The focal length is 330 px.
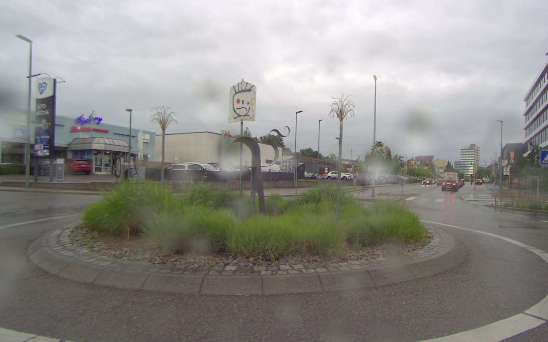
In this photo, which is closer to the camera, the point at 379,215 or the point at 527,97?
the point at 379,215

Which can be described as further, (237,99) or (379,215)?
(237,99)

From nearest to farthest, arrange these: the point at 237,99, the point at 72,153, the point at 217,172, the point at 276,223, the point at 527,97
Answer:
the point at 276,223 < the point at 237,99 < the point at 527,97 < the point at 217,172 < the point at 72,153

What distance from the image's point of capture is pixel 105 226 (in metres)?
7.29

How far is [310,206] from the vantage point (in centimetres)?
886

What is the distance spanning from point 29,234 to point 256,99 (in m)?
6.36

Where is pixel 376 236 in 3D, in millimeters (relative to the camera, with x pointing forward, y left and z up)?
(6232, -1939, -1185)

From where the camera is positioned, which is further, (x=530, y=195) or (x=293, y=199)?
(x=530, y=195)

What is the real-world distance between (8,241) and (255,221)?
5.12 metres

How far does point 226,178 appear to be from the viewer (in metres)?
28.2

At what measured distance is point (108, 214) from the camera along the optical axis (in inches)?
272

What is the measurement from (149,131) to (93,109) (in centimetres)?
802

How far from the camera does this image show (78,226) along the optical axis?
7.58m

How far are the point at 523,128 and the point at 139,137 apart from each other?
126ft

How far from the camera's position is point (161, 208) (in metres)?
6.37

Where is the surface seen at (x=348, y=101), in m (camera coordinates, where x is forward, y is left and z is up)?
(7.22, -1.62, 1.44)

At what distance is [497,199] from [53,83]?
90.5ft

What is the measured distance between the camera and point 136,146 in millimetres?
44172

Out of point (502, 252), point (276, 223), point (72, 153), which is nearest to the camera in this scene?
point (276, 223)

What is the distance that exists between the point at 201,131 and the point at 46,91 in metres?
29.1

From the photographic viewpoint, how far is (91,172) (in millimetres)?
33620

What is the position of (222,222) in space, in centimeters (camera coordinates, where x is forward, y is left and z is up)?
(558, 86, -83)

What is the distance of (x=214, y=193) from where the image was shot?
10178mm
